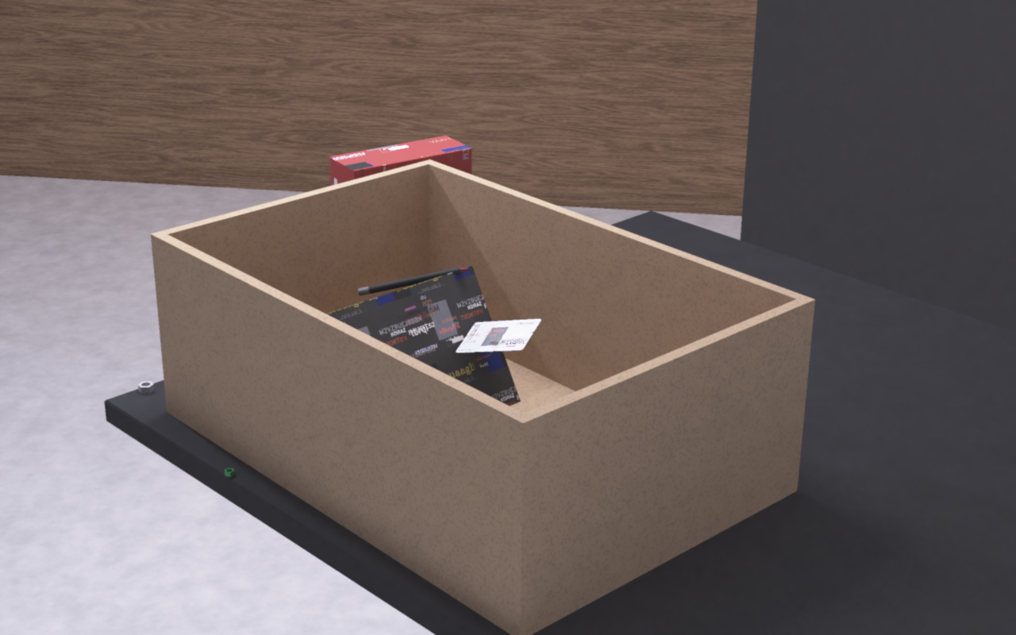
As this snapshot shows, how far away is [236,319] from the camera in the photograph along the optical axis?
63.88 inches

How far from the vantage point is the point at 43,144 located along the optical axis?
500.4cm

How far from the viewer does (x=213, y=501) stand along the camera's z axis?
318.4 cm

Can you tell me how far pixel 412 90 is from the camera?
4755 mm

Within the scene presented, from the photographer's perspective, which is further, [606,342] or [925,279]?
[925,279]

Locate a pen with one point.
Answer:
(409,281)

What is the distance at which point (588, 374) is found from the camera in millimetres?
1827

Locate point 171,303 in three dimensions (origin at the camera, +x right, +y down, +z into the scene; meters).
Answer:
(-0.372, -0.015, 1.722)

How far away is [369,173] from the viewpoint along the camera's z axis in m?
1.921

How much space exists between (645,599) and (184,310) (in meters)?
0.605

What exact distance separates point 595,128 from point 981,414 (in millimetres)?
3002

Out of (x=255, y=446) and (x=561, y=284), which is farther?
(x=561, y=284)

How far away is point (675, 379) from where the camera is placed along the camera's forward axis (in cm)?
143.9

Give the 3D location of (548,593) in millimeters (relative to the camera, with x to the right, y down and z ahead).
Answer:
(37, 249, 1406)

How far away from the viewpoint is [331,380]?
4.978 feet

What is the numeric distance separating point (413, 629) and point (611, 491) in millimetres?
1438

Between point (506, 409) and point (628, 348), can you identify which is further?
point (628, 348)

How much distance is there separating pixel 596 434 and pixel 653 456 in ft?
0.307
